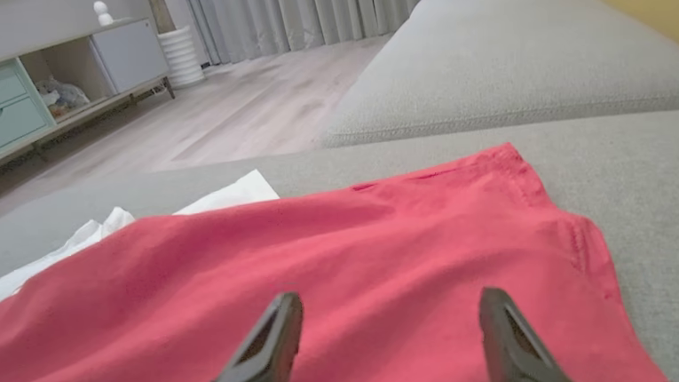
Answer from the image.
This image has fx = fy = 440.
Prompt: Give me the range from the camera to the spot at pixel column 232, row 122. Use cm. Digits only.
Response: 226.5

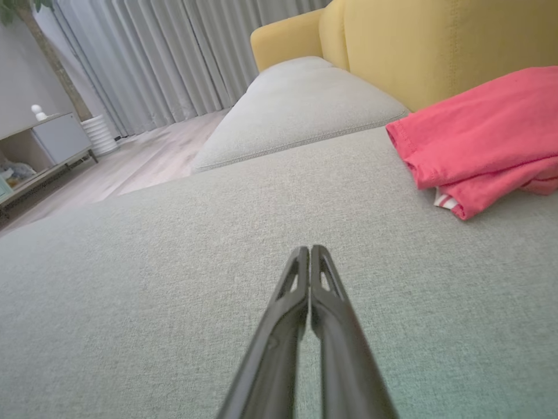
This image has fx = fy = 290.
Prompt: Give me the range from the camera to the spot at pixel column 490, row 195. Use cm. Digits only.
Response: 19.6

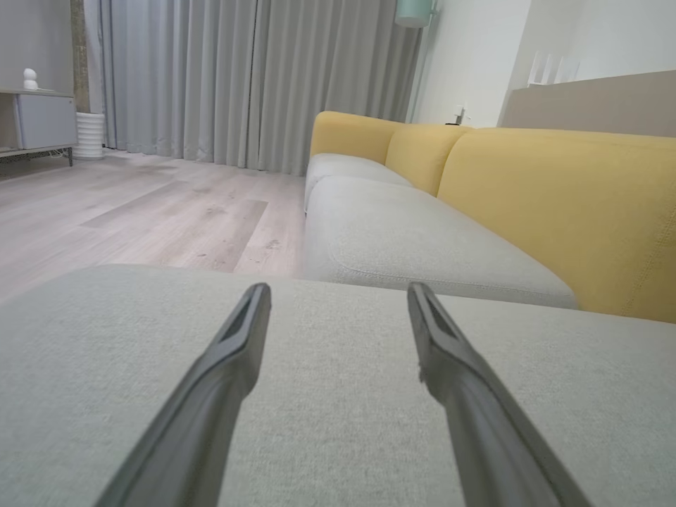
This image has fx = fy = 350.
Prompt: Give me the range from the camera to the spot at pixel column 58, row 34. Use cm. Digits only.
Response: 255.9

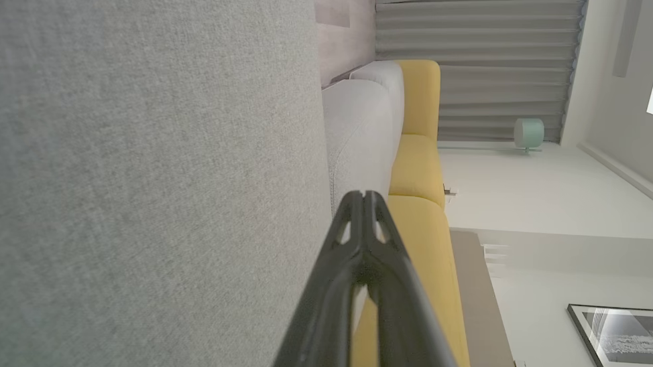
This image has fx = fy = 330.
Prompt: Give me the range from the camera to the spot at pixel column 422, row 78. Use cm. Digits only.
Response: 270.8

